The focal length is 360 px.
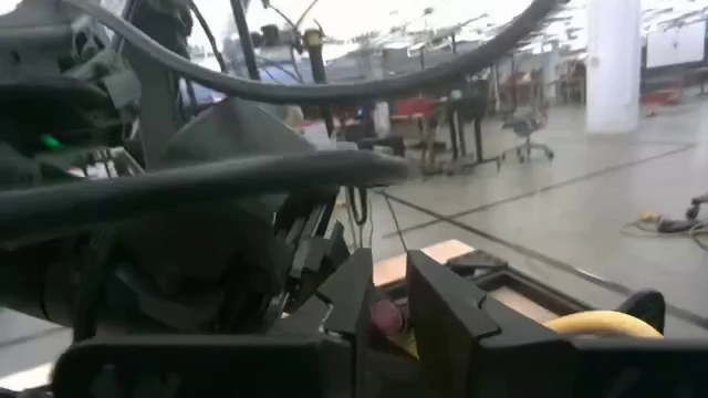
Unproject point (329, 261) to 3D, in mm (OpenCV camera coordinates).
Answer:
(-11, 26, 154)

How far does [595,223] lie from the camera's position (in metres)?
2.68

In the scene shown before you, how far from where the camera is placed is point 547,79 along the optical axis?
4460 millimetres

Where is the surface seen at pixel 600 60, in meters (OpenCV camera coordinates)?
(2.885, -1.655, 4.179)

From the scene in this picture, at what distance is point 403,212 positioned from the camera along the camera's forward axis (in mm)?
3654

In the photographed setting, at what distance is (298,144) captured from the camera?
125 mm

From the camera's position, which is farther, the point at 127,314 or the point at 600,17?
the point at 600,17

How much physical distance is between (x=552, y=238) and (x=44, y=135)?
2926 millimetres

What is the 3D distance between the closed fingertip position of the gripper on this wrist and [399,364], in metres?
0.06

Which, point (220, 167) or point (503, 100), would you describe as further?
point (503, 100)

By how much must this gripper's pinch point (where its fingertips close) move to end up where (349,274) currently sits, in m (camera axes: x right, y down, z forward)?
(-0.012, -0.001, -0.024)

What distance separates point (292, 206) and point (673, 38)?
217.62 inches

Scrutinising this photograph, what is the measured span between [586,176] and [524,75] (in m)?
1.57

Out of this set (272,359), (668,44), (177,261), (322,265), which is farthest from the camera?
(668,44)

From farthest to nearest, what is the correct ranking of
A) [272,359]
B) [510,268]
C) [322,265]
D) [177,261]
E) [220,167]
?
[510,268], [322,265], [177,261], [220,167], [272,359]

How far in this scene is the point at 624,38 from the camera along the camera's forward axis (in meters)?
4.05

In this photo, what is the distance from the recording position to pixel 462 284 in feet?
0.26

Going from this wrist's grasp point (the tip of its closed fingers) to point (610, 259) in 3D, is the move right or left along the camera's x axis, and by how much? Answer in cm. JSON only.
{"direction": "right", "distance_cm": 157.0}

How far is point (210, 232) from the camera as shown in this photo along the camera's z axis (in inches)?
4.45

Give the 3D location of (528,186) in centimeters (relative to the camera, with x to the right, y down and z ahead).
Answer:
(180.3, -15.1, 372.0)

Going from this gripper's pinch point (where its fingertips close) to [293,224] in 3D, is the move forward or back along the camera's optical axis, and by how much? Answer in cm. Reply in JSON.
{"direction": "forward", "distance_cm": 7.5}

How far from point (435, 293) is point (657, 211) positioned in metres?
3.44

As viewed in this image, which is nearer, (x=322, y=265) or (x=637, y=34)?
(x=322, y=265)

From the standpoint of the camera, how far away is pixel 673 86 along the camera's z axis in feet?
13.36

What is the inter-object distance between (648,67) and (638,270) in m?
3.32

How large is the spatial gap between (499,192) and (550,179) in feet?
1.97

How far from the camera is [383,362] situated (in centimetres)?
13.7
